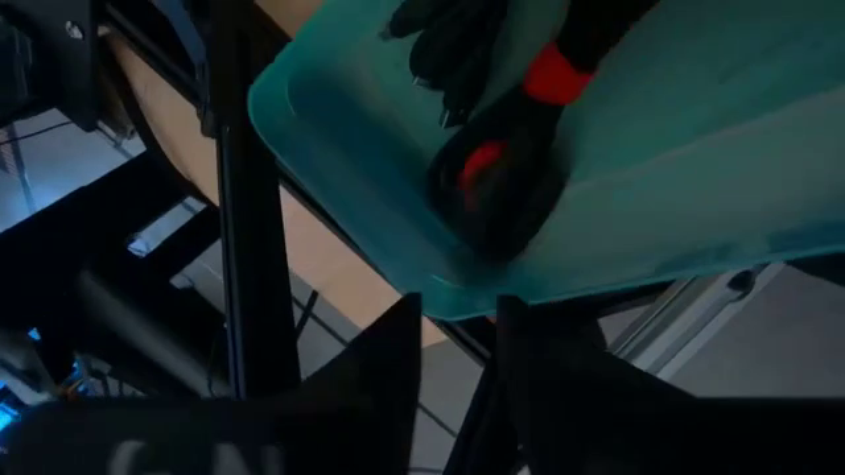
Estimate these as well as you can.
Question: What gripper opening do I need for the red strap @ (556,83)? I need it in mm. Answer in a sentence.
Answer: The red strap @ (556,83) is roughly 23 mm across.

